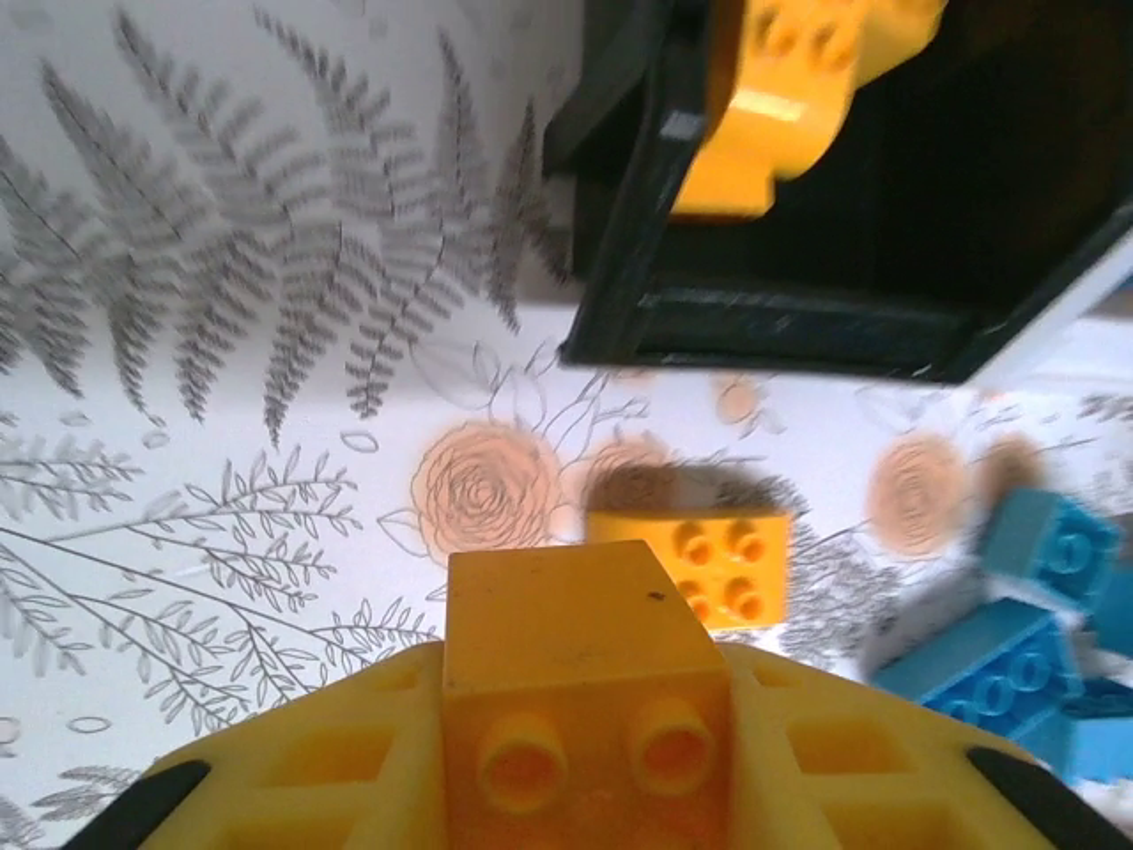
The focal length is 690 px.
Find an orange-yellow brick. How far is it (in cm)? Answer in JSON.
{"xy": [588, 709], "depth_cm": 7.6}
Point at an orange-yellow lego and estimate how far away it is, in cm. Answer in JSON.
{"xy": [726, 558], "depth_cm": 18.9}
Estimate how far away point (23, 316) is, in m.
0.153
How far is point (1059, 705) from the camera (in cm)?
22.5
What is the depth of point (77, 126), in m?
0.154
